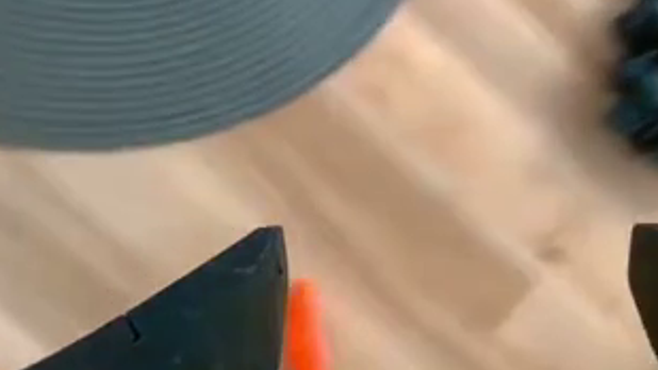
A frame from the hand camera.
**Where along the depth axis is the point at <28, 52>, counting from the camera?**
0.324 m.

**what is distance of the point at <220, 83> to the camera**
0.332 m.

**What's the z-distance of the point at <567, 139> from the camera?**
0.346 m.

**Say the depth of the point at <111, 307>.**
0.322 m.

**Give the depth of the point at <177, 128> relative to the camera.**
0.329 m.

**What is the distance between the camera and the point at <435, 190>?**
0.341 m.

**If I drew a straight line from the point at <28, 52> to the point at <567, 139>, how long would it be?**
0.263 m.

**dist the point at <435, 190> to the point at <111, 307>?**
0.159 m.

